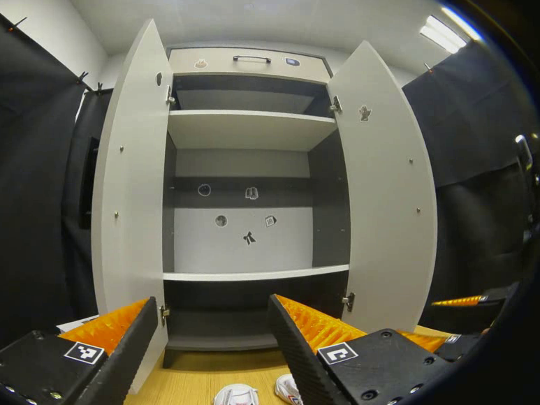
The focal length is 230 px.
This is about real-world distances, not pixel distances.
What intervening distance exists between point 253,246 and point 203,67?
65.4cm

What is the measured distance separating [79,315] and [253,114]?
1.17 meters

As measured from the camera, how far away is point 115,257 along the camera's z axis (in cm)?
20.9

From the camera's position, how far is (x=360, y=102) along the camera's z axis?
434mm

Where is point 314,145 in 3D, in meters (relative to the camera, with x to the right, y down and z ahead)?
(0.158, -0.218, 0.738)

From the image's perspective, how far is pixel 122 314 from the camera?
3.86 inches

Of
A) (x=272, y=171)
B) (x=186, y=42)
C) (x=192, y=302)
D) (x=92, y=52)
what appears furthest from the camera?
(x=186, y=42)

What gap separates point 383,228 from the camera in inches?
15.74

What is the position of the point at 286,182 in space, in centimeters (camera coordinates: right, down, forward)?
(5.8, -7.8, 78.1)

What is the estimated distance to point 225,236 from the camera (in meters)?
0.72

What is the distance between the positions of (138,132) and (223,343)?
0.52 m

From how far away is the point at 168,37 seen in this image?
1260mm

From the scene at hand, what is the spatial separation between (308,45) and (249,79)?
172.1 centimetres

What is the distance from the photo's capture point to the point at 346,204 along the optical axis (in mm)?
553

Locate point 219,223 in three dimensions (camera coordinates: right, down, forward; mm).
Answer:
(-166, 77, 716)

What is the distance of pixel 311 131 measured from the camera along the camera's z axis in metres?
0.63

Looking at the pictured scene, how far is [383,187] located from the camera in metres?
0.40

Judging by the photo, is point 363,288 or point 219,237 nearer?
point 363,288

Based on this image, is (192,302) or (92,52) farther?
(92,52)

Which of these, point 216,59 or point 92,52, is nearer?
point 216,59

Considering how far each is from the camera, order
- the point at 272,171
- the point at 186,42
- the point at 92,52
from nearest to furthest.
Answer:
1. the point at 272,171
2. the point at 92,52
3. the point at 186,42

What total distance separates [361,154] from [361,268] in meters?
0.28

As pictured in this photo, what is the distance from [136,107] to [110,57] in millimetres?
1979
